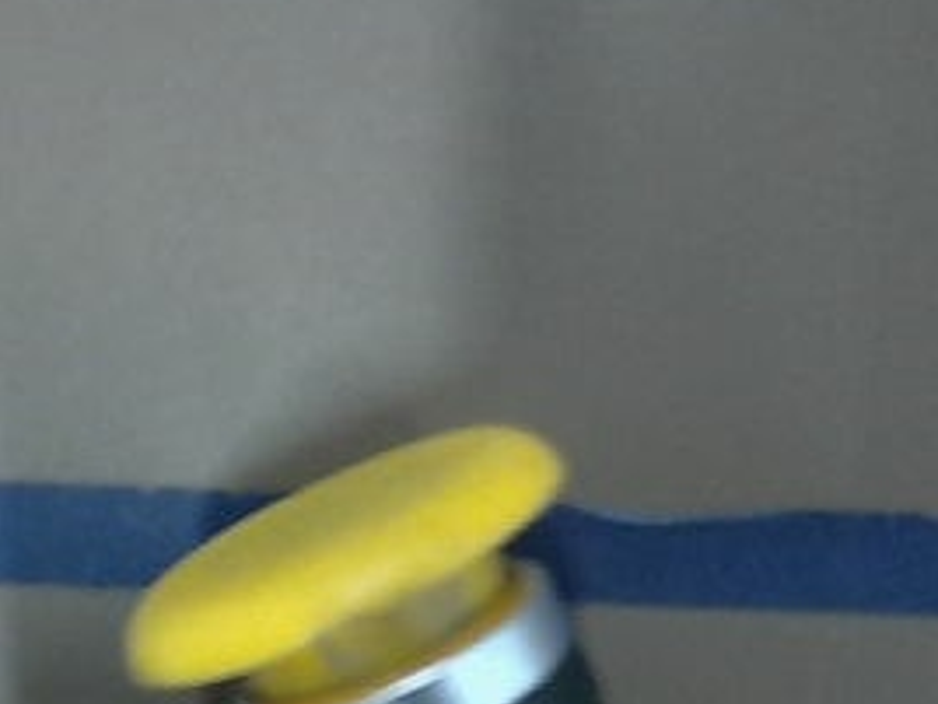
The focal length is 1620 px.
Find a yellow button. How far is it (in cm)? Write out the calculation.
Pixel: (393, 541)
Endpoints: (131, 671), (561, 474)
Size in pixels = sqrt((561 - 131)^2 + (671 - 474)^2) = 473 px
Physical size ≈ 3.8 cm
Distance from the camera = focal length * physical size / size in pixels = 1620 * 3.8 / 473 = 13.0 cm
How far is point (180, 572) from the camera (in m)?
0.13
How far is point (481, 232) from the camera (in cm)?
14.9
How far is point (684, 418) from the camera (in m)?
0.15
